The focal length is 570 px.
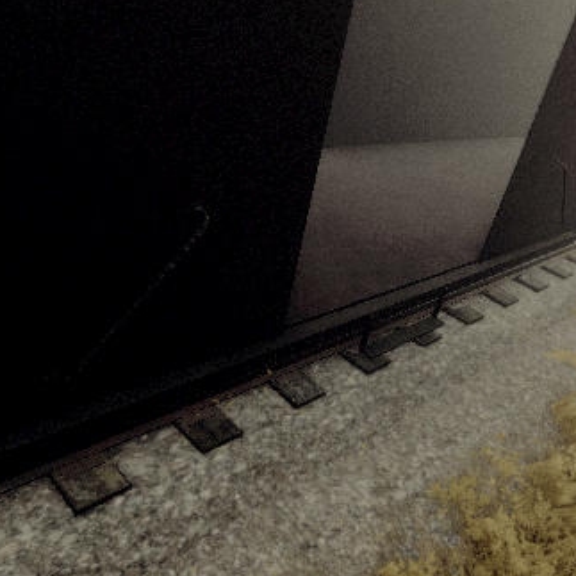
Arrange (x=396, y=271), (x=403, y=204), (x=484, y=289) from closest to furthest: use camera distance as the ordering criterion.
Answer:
1. (x=396, y=271)
2. (x=403, y=204)
3. (x=484, y=289)

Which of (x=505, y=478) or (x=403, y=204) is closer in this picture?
(x=505, y=478)

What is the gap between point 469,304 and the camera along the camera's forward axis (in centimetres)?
782

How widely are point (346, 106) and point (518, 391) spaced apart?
15.3 ft

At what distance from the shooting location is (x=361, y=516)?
14.4ft

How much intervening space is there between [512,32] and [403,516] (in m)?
9.35

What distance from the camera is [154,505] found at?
401cm

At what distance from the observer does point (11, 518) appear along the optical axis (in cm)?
374

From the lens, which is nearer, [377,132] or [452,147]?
[377,132]

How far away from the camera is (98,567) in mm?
3588

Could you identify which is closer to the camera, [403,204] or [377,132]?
[403,204]

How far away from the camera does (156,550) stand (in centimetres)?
380

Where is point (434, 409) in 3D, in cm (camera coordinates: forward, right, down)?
(581, 154, 129)

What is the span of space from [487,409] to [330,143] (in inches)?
178

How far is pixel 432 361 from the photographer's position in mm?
6367

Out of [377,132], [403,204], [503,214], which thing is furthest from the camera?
[377,132]

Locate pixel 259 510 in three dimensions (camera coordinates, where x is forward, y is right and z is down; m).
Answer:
(4.29, -0.21, 1.73)

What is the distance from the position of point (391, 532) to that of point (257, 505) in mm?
1088

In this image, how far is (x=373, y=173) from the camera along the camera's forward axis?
7.81 metres

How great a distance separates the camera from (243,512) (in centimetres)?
424

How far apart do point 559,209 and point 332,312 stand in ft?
12.4

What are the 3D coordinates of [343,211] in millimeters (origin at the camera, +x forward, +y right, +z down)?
(6295, 619, -809)

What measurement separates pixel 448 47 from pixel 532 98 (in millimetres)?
3898
